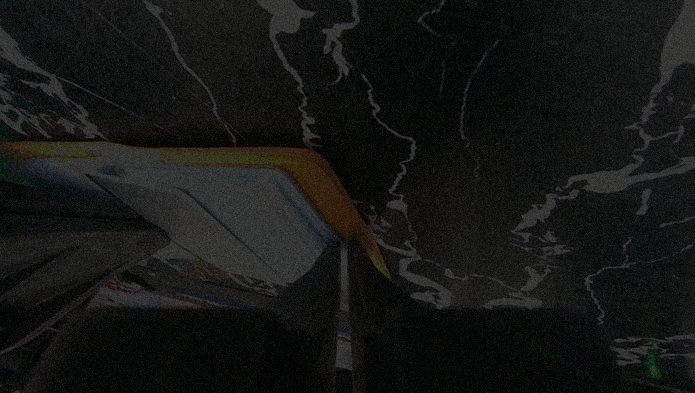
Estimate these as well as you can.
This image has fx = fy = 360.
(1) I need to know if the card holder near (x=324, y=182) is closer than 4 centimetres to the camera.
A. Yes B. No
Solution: B. No
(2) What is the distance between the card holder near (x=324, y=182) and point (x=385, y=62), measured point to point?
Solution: 4 centimetres
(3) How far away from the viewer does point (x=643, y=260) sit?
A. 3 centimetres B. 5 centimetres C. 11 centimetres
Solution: C. 11 centimetres
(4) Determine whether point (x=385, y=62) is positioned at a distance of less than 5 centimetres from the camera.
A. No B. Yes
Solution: A. No
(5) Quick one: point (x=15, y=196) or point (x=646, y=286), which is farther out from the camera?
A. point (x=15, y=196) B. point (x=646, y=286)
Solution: A. point (x=15, y=196)
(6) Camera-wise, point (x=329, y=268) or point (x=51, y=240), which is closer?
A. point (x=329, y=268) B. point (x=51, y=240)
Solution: A. point (x=329, y=268)
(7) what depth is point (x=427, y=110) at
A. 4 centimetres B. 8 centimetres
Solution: B. 8 centimetres
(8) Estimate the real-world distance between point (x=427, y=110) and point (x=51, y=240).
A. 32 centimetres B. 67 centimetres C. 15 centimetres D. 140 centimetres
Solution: C. 15 centimetres
